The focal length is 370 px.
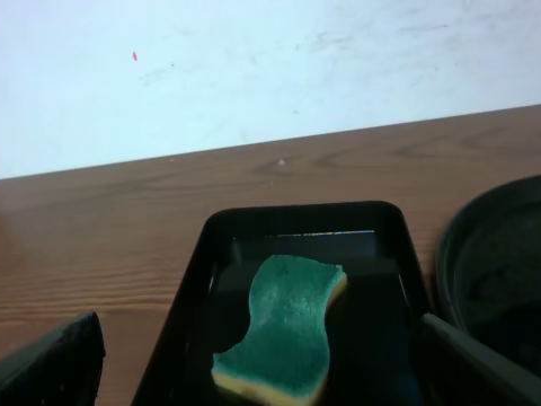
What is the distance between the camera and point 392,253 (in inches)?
13.34

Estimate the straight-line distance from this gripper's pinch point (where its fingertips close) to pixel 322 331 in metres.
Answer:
0.18

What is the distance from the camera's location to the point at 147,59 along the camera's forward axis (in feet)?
1.73

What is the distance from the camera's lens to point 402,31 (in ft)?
1.70

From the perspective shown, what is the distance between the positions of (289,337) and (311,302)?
3.5cm

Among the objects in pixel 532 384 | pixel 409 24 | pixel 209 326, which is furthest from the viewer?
pixel 409 24

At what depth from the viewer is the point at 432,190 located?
1.402 feet

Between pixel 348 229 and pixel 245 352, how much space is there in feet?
0.57

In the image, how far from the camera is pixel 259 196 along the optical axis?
46.7 centimetres

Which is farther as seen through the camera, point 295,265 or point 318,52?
point 318,52

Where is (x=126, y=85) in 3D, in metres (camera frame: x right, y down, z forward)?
(-0.218, -0.178, 0.545)

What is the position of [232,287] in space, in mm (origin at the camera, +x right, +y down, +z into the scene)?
(-35, 77, 336)

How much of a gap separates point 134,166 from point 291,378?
47.7 centimetres

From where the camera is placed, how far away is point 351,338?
0.27 metres

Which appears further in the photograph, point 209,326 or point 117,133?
point 117,133

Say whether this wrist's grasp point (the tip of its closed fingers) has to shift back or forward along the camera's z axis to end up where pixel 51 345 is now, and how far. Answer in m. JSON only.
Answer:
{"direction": "back", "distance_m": 0.022}

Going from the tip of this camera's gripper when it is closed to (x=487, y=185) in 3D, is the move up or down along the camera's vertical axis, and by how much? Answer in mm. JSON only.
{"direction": "up", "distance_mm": 53}

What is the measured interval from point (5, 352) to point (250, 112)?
42.9cm

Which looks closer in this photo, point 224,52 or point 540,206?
point 540,206

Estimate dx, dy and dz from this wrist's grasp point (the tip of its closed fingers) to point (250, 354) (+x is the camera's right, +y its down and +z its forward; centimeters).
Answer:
(-0.9, 6.6, 14.5)

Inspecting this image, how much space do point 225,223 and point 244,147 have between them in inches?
10.07

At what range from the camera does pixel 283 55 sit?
0.53 meters

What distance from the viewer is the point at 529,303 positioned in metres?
0.28

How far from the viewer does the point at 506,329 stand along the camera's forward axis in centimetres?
26.3

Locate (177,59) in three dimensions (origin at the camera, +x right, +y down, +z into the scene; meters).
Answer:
(-0.136, -0.209, 0.527)

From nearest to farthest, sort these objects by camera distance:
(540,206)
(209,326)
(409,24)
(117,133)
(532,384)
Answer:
(532,384), (209,326), (540,206), (409,24), (117,133)

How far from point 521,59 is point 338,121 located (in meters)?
0.27
